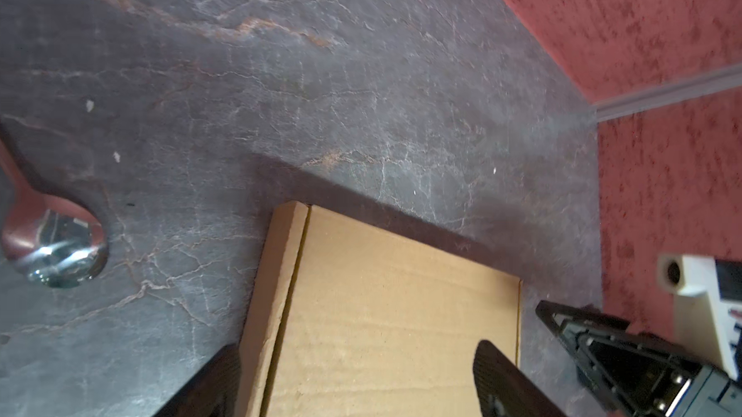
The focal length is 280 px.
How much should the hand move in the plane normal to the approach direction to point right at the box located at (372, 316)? Right: 0.011 meters, down: 0.069 meters.
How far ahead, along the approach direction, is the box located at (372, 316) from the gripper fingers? About 0.077 meters.
